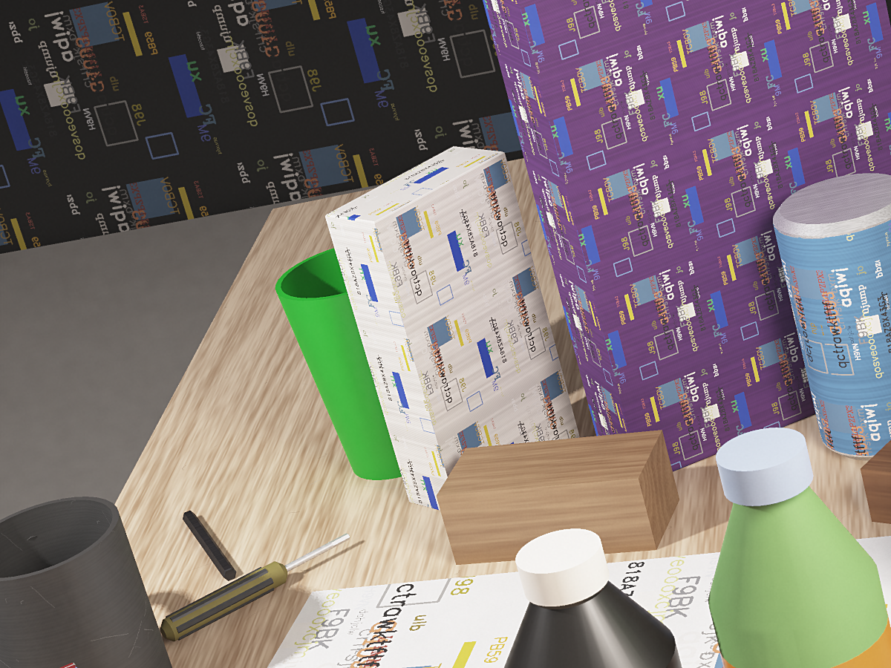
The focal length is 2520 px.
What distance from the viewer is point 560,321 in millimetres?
1440

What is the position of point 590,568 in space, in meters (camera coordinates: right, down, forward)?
(0.049, 0.079, 0.854)

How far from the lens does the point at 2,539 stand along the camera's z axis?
1.158 m

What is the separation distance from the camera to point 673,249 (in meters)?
1.193

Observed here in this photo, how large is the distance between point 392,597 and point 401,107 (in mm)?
2812

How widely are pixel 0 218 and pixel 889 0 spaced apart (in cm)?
148.9

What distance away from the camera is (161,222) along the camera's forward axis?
4116 mm

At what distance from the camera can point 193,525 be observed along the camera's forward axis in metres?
1.300

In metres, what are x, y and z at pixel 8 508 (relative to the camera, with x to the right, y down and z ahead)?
(-0.554, 0.222, 3.202)

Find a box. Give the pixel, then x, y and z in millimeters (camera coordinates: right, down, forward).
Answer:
[451, 315], at (3, -9, 1223)

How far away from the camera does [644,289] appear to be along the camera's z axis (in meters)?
1.194

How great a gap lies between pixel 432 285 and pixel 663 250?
0.369ft

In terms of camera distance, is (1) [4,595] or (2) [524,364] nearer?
(1) [4,595]

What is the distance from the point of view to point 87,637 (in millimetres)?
1110

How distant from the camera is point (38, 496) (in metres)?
3.215

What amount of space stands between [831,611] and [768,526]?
0.113 feet

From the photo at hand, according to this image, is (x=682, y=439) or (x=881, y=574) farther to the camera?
(x=682, y=439)
